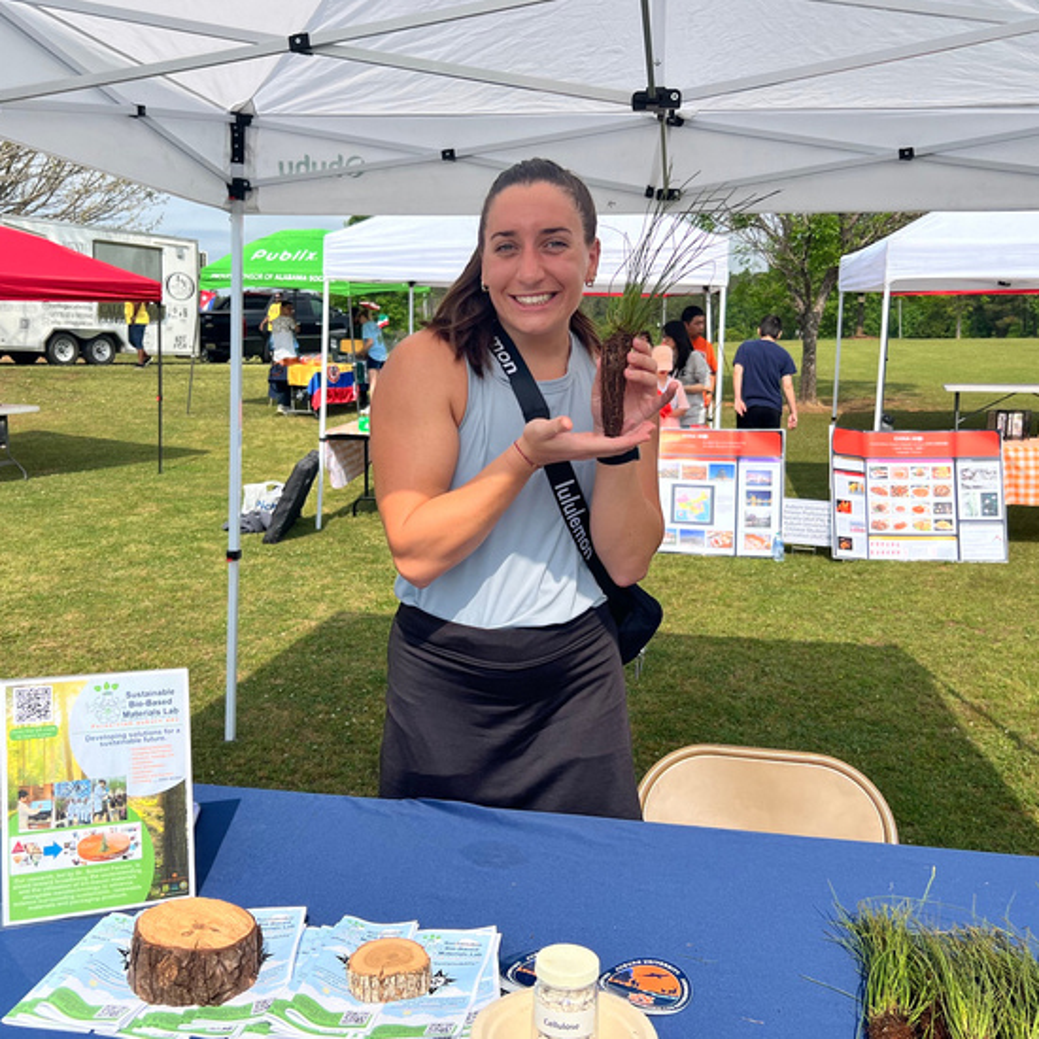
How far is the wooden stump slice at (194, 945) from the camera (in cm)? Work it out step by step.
Endpoints: (129, 952), (262, 952)
Actual size ≈ 15.6 cm
Apparent size = 262 − 129 = 133 px
Focal length ≈ 1000 px
Depth = focal length × actual size ÷ apparent size = 1000 × 15.6 ÷ 133 = 117.3 cm
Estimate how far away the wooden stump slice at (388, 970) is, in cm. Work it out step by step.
Endpoints: (347, 970), (431, 970)
Actual size ≈ 9.8 cm
Apparent size = 431 − 347 = 84 px
Depth = focal length × actual size ÷ apparent size = 1000 × 9.8 ÷ 84 = 116.7 cm
